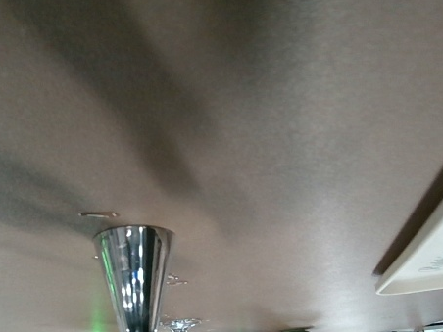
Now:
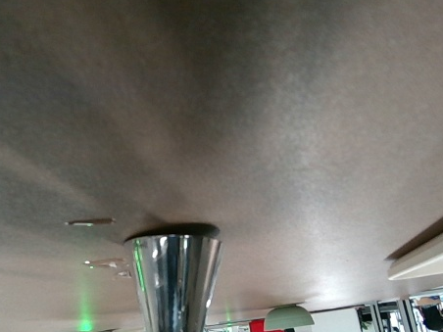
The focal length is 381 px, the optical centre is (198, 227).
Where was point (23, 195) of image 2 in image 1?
[48, 186]
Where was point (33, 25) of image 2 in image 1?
[62, 70]
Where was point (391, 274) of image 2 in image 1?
[378, 287]
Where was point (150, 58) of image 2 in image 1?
[132, 89]
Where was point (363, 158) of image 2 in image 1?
[305, 165]
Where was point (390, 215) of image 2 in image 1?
[355, 223]
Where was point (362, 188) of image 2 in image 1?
[316, 193]
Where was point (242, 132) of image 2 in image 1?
[204, 141]
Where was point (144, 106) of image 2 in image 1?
[132, 120]
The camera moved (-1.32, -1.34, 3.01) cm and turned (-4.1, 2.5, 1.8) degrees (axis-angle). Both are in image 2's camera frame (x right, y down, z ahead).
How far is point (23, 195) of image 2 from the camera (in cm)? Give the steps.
Same point in image 1: (48, 186)
Lens distortion: small
Corrected for the turn = (48, 186) rotated by (4.1, -2.5, -1.8) degrees = (25, 162)
Disparity in y = 162 − 195 = -33 px
Pixels from centre = 162 − 227 = -65 px
Depth = (focal length × move down − pixels from centre × move ahead) / disparity = (381 × (-1.34) − (-65) × 3.01) / (-33) = (-510.54 − (-195.65)) / (-33) = -314.89 / (-33) = 9.5 cm
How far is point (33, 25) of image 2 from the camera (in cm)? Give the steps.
Same point in image 1: (62, 70)
Lens distortion: small
Corrected for the turn = (62, 70) rotated by (4.1, -2.5, -1.8) degrees = (32, 39)
Disparity in y = 39 − 25 = 14 px
Pixels from centre = 39 − 227 = -188 px
Depth = (focal length × move down − pixels from centre × move ahead) / disparity = (381 × (-1.34) − (-188) × 3.01) / 14 = (-510.54 − (-565.88)) / 14 = 55.34 / 14 = 4.0 cm
